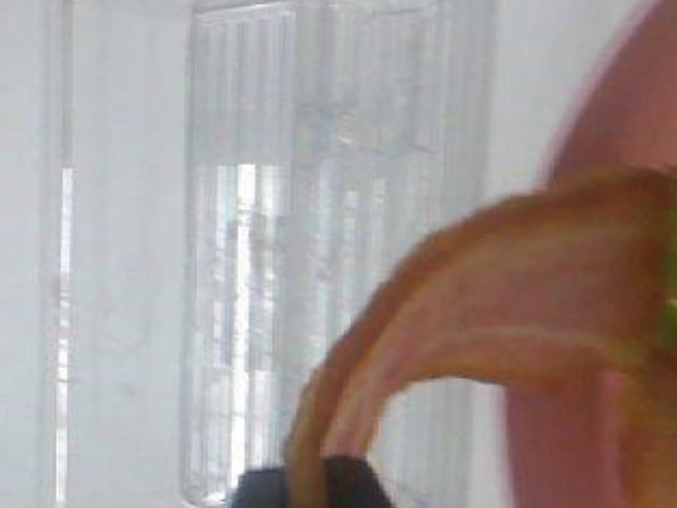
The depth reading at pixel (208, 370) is 14.3 inches.
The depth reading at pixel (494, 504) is 10.7 inches.
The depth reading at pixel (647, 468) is 7.7 inches.
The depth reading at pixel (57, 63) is 13.7 inches.
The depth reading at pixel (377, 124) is 11.6 inches.
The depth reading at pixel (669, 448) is 7.5 inches.
